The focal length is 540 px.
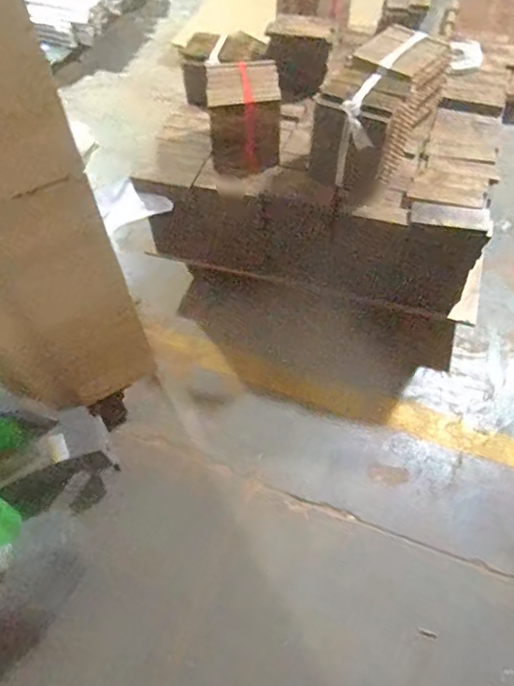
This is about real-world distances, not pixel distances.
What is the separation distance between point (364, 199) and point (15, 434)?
107.3 centimetres

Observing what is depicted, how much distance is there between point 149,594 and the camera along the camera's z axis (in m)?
1.491

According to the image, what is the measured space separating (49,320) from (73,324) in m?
0.063

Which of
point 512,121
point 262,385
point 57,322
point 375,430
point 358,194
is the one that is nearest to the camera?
point 57,322

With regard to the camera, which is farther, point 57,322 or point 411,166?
point 411,166

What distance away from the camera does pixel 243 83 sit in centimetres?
151.6

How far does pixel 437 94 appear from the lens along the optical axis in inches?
64.03

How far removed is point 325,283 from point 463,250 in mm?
407

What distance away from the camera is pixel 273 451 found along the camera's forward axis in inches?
64.43

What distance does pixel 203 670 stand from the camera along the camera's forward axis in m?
1.436

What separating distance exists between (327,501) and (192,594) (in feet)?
1.497

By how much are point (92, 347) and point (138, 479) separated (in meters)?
0.454

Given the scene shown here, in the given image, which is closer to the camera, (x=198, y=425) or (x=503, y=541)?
(x=503, y=541)

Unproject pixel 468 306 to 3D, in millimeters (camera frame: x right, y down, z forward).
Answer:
(644, -112, 1641)

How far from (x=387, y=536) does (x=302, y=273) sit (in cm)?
80.3

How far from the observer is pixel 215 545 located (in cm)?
154.9

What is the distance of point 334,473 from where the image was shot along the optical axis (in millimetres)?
1581

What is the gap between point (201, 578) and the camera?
1519mm

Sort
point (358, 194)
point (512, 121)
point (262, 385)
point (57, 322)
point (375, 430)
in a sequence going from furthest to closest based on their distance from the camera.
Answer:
point (512, 121)
point (262, 385)
point (375, 430)
point (358, 194)
point (57, 322)

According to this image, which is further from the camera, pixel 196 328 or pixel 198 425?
pixel 196 328

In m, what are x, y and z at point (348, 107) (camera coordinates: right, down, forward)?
(0.222, -0.574, 1.317)

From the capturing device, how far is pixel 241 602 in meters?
1.498

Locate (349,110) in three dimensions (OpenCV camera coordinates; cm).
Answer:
(22.7, -56.7, 131.8)
